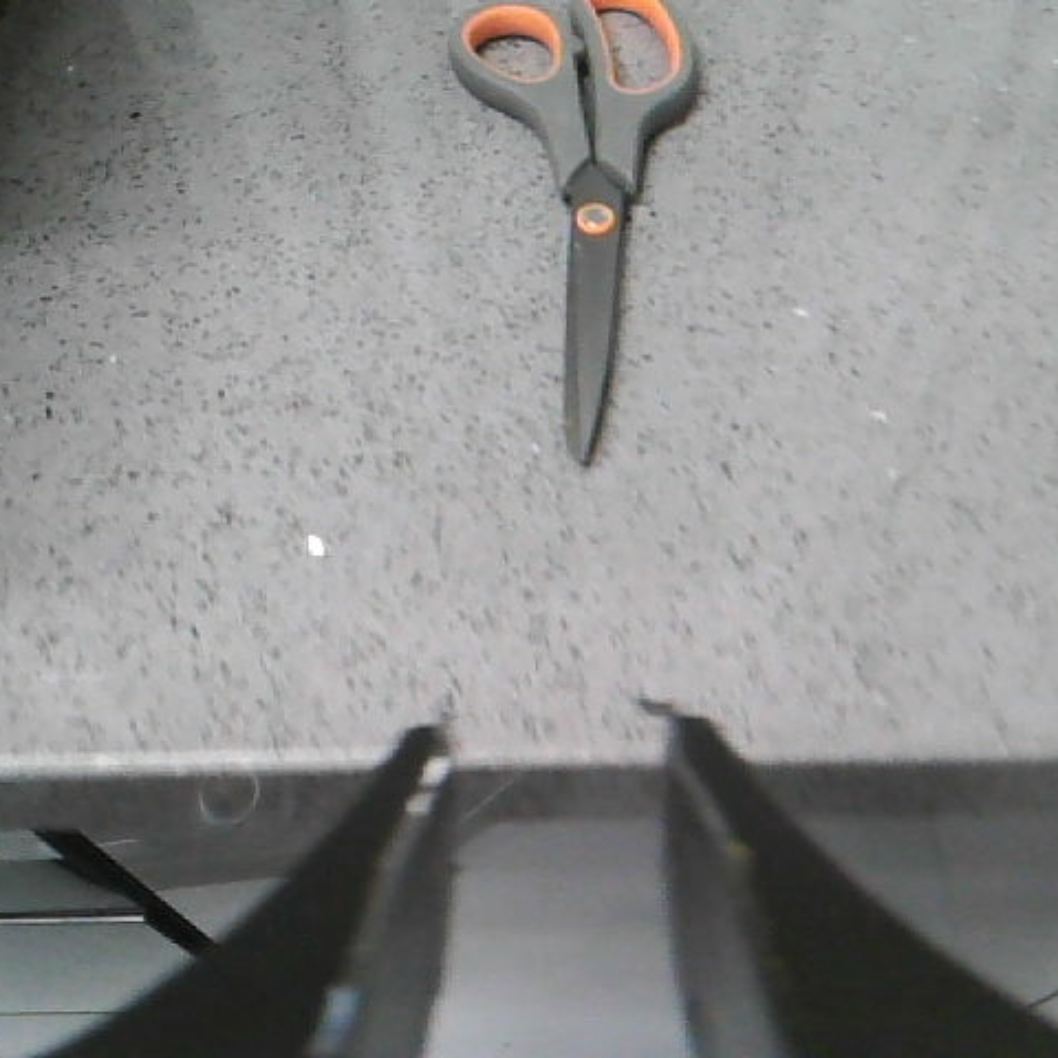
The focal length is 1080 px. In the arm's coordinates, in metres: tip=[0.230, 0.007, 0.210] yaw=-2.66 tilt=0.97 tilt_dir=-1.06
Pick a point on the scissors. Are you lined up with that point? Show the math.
Scissors: pixel (596, 126)
Going straight down, the gripper lands at: (594, 998)
Gap right in the image ~ 0.013 m
Gap up in the image ~ 0.245 m
Image right, in the arm's axes = (cos(yaw), sin(yaw)) = (cos(-2.66), sin(-2.66)) = (-0.886, -0.463)
Image up, in the arm's axes = (-sin(yaw), cos(yaw)) = (0.463, -0.886)
Move = gap right * image right + gap up * image up = 0.013 * (-0.886, -0.463) + 0.245 * (0.463, -0.886) = (0.102, -0.223) m
Goal = tip + move = (0.230, 0.007) + (0.102, -0.223) = (0.332, -0.216) m
Distance to move = sqrt(0.102**2 + (-0.223)**2) = 0.245 m
Lined up (within 0.02 m)? 0.245 >= 0.02, so no
